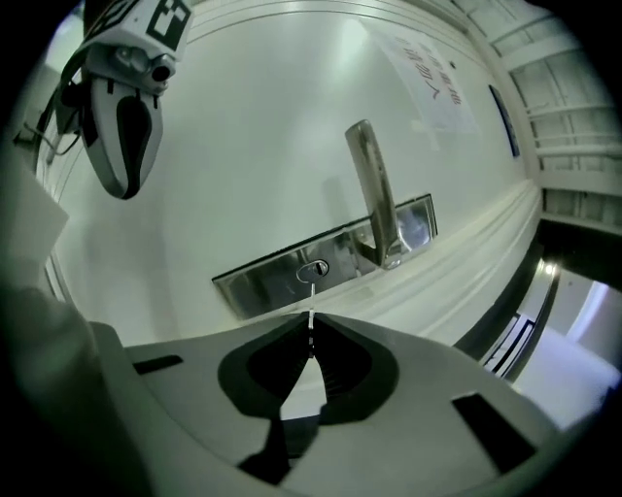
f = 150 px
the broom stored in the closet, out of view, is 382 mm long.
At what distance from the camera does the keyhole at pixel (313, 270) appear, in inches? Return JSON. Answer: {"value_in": 7.0}
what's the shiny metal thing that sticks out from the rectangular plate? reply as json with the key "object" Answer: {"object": "door handle"}
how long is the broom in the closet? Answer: 382 mm
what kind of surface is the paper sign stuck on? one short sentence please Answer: it's stuck on a smooth, pale surface.
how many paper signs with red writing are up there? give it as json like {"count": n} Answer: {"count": 1}
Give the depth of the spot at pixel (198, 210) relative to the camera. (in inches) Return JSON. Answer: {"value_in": 6.2}
